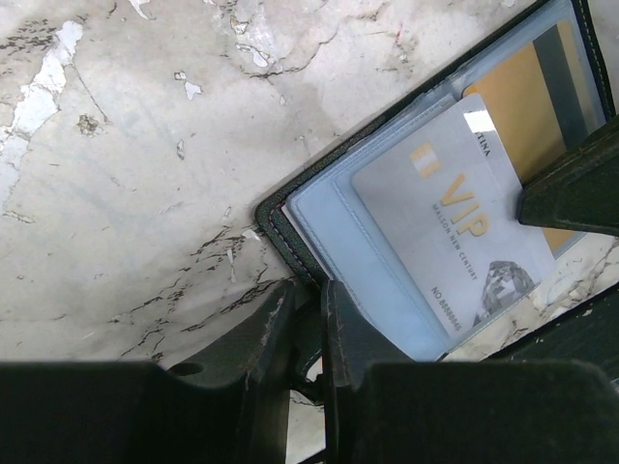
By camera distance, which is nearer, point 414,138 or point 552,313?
point 414,138

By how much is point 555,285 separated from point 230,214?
0.165m

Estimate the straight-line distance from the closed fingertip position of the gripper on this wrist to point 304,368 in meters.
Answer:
0.033

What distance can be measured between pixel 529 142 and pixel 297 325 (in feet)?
0.392

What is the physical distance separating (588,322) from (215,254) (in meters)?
0.203

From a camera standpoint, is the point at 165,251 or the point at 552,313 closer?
the point at 165,251

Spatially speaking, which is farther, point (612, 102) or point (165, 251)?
point (612, 102)

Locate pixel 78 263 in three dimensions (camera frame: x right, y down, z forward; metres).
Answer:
(-0.069, 0.009, 0.128)

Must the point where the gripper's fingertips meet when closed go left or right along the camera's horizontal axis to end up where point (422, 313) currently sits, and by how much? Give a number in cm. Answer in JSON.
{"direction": "right", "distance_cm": 4.4}

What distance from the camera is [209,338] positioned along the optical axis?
0.147 m

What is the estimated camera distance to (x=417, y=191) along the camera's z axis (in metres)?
0.153

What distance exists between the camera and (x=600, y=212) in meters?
0.142

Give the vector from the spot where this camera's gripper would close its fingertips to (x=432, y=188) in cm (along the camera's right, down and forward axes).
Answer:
(4.5, -3.7, 0.6)

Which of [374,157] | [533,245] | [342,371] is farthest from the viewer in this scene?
[533,245]

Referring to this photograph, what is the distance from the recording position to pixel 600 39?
17.8 cm

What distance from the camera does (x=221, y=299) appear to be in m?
0.145

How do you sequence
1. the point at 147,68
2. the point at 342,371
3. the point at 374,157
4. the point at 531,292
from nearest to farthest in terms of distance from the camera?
1. the point at 342,371
2. the point at 147,68
3. the point at 374,157
4. the point at 531,292

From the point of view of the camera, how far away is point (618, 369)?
23.5cm

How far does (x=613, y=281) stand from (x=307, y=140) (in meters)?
0.192

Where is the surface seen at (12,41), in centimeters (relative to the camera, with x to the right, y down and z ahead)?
(-7.6, -4.9, 11.2)

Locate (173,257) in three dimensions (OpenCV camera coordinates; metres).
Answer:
(-0.043, 0.008, 0.137)

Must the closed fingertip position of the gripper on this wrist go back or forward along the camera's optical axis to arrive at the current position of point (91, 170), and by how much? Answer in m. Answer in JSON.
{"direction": "back", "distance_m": 0.025}

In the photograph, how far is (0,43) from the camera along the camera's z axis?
0.111m

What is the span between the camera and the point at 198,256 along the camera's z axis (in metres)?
0.139

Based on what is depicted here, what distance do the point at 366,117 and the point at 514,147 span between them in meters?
0.065

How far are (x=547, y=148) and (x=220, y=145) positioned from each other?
13.5 cm

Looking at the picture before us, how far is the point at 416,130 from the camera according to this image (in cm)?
15.1
